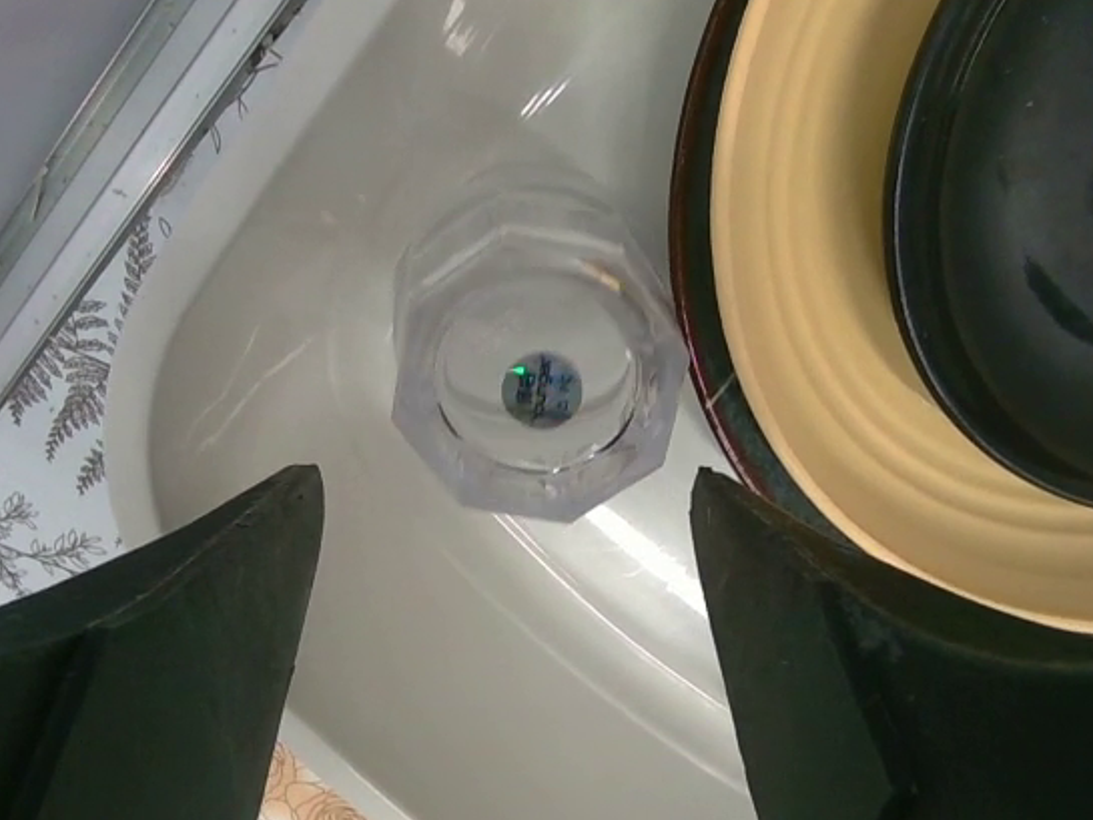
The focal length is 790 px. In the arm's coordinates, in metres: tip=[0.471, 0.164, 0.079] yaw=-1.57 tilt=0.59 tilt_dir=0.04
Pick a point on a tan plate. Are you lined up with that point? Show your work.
Tan plate: pixel (791, 307)
Going straight down, the gripper lands at: (510, 444)
Error right in the picture ≈ 0.057 m
Error up in the picture ≈ 0.032 m
Picture right, in the arm's axes = (cos(yaw), sin(yaw)) = (cos(-1.57), sin(-1.57)) = (0.001, -1.000)
Picture up, in the arm's axes = (-sin(yaw), cos(yaw)) = (1.000, 0.001)
Move = error right · picture right + error up · picture up = 0.057 · (0.001, -1.000) + 0.032 · (1.000, 0.001) = (0.032, -0.057) m
New position = tip + move = (0.471, 0.164) + (0.032, -0.057) = (0.503, 0.107) m
Length of the move = √(0.032² + (-0.057)²) = 0.065 m
Lined up (within 0.02 m)? 0.065 ≥ 0.02, so no
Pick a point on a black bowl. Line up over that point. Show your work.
Black bowl: pixel (1051, 207)
Going straight down, the gripper lands at: (510, 444)
Error right in the picture ≈ 0.103 m
Error up in the picture ≈ 0.053 m
Picture right, in the arm's axes = (cos(yaw), sin(yaw)) = (cos(-1.57), sin(-1.57)) = (0.001, -1.000)
Picture up, in the arm's axes = (-sin(yaw), cos(yaw)) = (1.000, 0.001)
Move = error right · picture right + error up · picture up = 0.103 · (0.001, -1.000) + 0.053 · (1.000, 0.001) = (0.053, -0.103) m
New position = tip + move = (0.471, 0.164) + (0.053, -0.103) = (0.524, 0.061) m
Length of the move = √(0.053² + (-0.103)²) = 0.116 m
Already lined up (within 0.02 m)? 0.116 ≥ 0.02, so no
